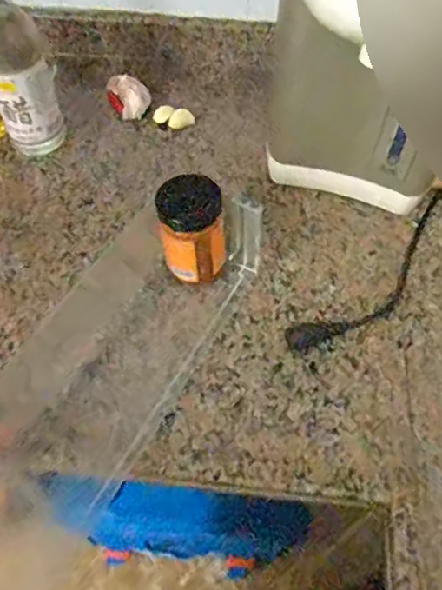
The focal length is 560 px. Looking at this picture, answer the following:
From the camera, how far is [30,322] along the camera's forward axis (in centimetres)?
55.0

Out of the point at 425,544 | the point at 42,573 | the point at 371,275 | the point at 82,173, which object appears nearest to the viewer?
the point at 425,544

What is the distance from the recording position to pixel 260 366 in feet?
1.726

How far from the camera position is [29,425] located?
492 mm

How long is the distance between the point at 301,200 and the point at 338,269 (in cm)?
9.2

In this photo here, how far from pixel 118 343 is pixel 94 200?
0.582 ft

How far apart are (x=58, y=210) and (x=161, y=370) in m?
0.225

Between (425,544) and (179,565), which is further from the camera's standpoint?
(179,565)

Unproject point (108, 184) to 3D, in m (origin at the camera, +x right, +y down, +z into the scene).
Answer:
(-0.129, -0.127, 0.627)

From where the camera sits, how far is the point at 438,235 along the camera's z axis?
597 millimetres

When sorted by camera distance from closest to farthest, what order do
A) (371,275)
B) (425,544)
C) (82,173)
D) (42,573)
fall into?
1. (425,544)
2. (371,275)
3. (82,173)
4. (42,573)

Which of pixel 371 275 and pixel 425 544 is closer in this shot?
pixel 425 544

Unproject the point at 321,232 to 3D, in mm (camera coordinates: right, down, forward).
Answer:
(108, -69, 596)

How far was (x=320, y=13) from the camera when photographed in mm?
380

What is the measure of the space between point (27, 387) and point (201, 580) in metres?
0.778

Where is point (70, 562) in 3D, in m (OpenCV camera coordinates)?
(-0.291, 0.510, 1.142)

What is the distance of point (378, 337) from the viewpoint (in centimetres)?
53.9

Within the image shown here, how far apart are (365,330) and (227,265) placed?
147 millimetres

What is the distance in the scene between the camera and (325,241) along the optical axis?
1.937 ft

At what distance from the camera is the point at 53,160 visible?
0.644 meters

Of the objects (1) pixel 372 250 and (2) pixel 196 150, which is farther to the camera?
(2) pixel 196 150

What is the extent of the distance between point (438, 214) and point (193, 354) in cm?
30.9

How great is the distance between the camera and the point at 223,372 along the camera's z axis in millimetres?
522
